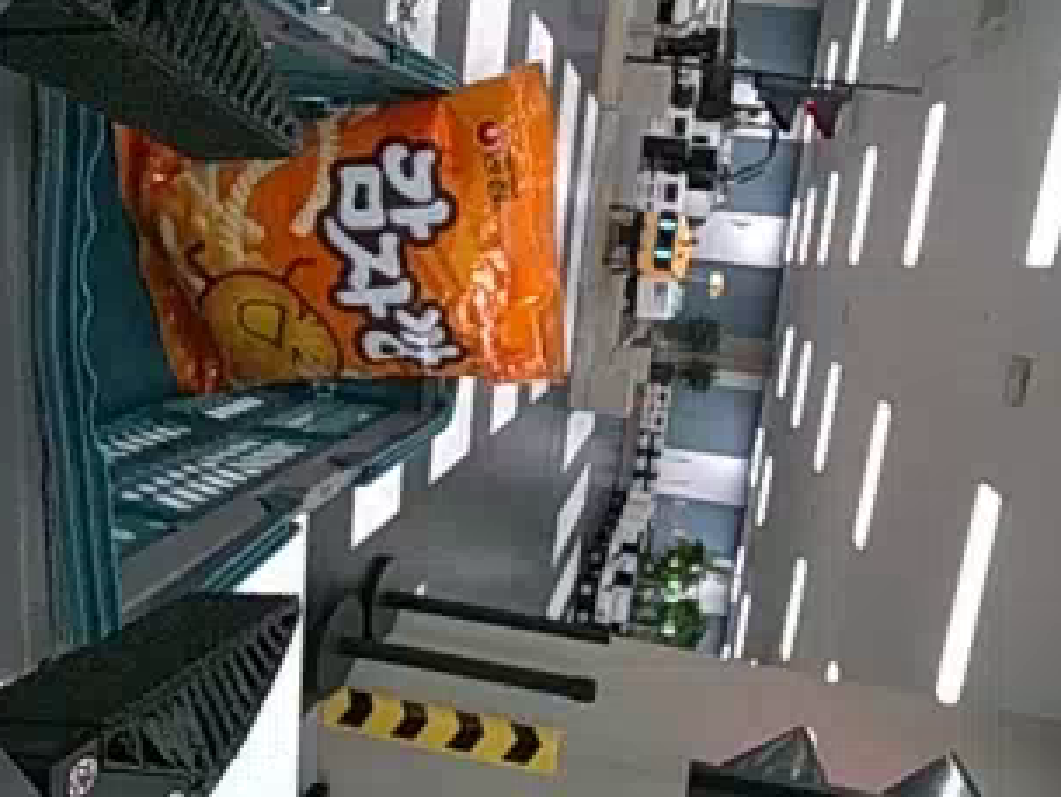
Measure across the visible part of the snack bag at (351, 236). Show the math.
True size ≈ 21.7 cm
Edge pixels: (140, 253), (552, 221)
Size in pixels = √((552 − 140)² + (253 − 221)²) = 413 px
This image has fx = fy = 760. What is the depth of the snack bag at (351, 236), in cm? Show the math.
Distance = focal length × true size / size in pixels = 760 × 21.7 / 413 = 39.9 cm
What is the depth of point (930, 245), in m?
5.57
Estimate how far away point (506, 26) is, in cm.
341.7
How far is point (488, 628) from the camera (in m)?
3.14
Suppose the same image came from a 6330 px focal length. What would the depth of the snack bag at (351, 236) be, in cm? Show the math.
Distance = focal length × true size / size in pixels = 6330 × 21.7 / 413 = 332.6 cm
